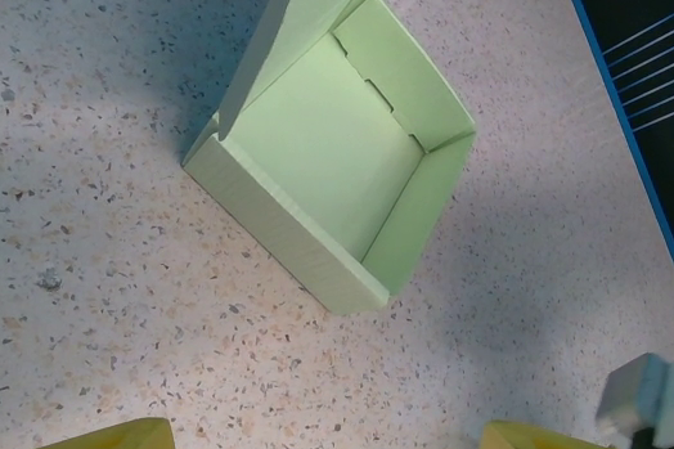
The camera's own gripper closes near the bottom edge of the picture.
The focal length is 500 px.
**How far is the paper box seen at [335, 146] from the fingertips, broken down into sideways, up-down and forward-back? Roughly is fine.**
right by 0 in, up by 0 in, forward by 8 in

